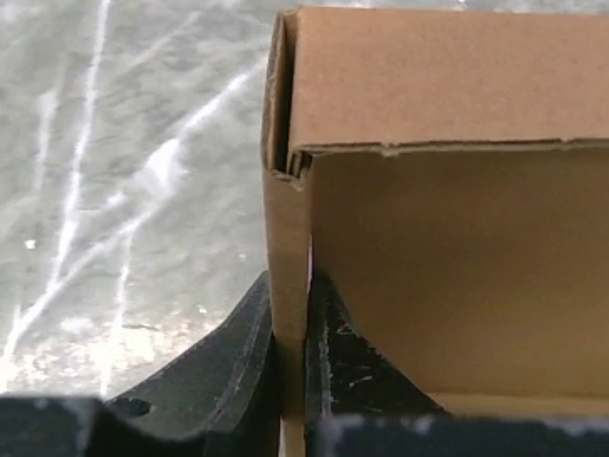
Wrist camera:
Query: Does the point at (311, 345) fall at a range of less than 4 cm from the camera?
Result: nope
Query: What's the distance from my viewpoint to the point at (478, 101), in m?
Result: 0.08 m
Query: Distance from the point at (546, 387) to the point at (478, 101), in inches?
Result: 5 in
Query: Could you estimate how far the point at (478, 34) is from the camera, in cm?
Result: 9 cm
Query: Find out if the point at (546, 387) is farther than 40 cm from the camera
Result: nope
